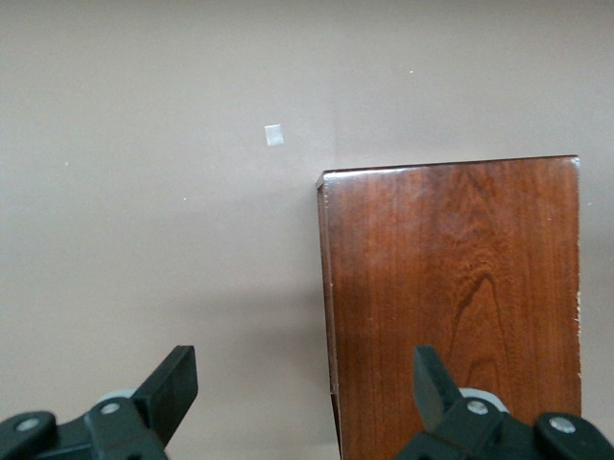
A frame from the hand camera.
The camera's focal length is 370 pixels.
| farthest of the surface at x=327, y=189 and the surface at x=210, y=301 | surface at x=210, y=301 |
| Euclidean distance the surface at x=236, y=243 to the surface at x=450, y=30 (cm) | 45.7 |
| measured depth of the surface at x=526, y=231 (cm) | 37.2 |
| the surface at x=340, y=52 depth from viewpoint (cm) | 55.2 |
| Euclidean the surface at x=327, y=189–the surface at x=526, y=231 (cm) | 20.5 |
